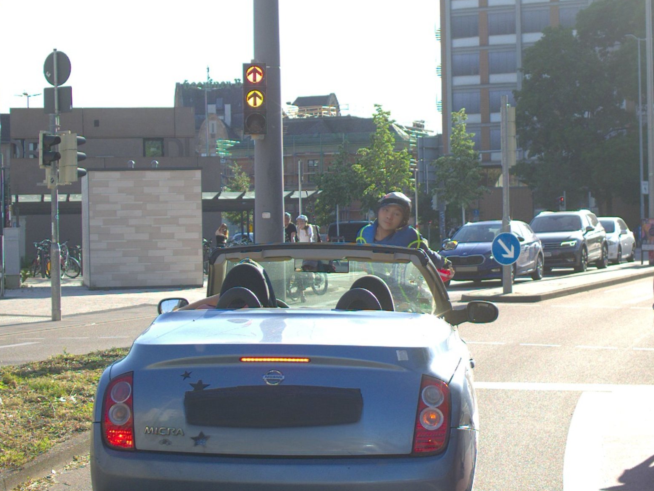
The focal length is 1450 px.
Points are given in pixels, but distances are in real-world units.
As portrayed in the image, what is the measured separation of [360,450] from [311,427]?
24 cm

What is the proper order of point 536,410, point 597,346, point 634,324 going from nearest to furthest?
point 536,410 → point 597,346 → point 634,324

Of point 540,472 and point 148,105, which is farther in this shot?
point 148,105

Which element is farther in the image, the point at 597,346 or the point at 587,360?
the point at 597,346

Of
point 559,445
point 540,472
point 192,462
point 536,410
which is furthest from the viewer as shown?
point 536,410

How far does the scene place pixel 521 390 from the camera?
13.1 metres

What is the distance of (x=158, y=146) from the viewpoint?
238ft

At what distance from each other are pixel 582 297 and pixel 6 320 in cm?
1068

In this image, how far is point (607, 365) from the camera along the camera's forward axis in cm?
1546

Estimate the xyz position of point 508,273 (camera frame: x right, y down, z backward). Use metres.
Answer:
(4.01, 0.61, -31.90)

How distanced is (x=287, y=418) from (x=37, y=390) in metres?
6.20

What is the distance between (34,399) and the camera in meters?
11.0

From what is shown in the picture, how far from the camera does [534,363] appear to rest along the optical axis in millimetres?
15550

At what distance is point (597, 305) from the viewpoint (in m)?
24.8

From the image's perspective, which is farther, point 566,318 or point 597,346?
point 566,318

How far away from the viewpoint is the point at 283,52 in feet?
53.9

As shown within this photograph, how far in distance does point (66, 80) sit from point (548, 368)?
40.6 feet

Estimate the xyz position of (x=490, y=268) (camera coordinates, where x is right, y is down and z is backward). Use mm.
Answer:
(3587, 503, -31857)

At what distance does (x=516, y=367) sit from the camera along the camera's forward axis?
595 inches

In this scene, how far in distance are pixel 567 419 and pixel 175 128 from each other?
62.4m

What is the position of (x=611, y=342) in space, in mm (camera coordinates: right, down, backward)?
(3574, 1212, -18239)

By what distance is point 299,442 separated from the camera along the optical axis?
5.86 m

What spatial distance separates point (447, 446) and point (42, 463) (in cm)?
332
